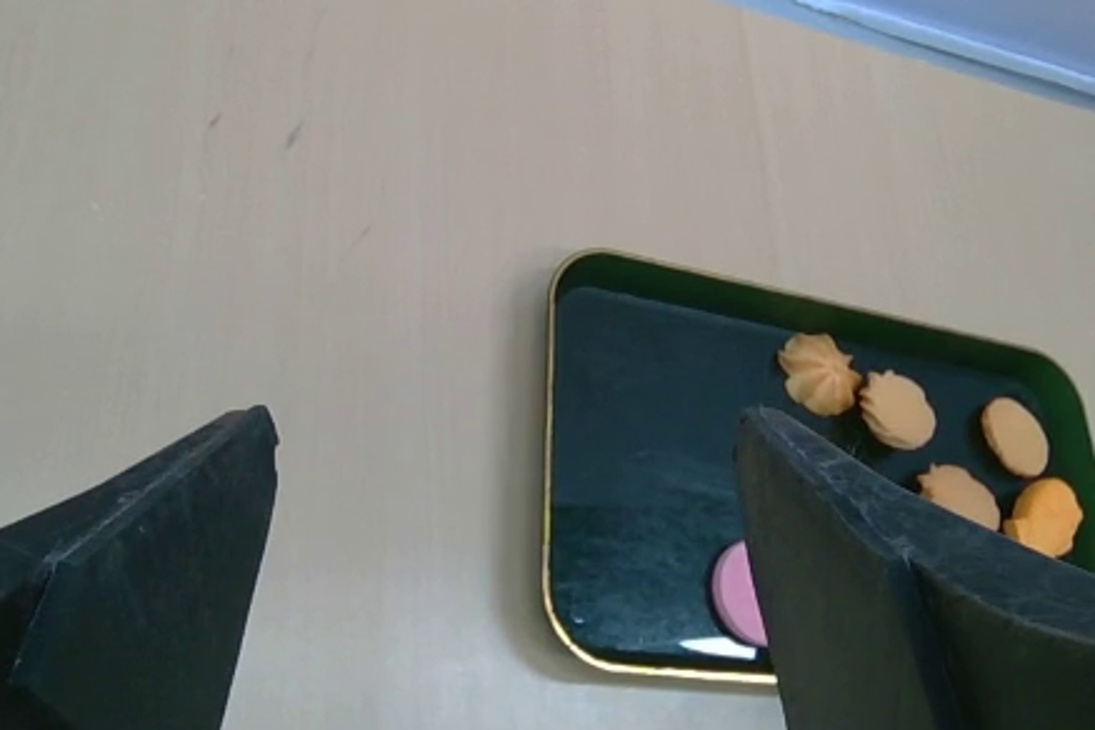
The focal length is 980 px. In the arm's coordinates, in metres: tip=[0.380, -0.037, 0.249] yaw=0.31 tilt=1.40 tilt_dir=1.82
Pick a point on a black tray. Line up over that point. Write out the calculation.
Black tray: pixel (648, 481)
Where the gripper would land: (279, 665)
Gap right in the image ≈ 0.147 m
Gap up in the image ≈ 0.085 m
Image right, in the arm's axes = (cos(yaw), sin(yaw)) = (cos(0.31), sin(0.31)) = (0.952, 0.305)
Image up, in the arm's axes = (-sin(yaw), cos(yaw)) = (-0.305, 0.952)
Move = gap right × image right + gap up × image up = 0.147 × (0.952, 0.305) + 0.085 × (-0.305, 0.952) = (0.114, 0.126) m
Goal = tip + move = (0.380, -0.037) + (0.114, 0.126) = (0.494, 0.089) m
Length of the move = √(0.114² + 0.126²) = 0.170 m
Already lined up (within 0.02 m)? 0.170 ≥ 0.02, so no
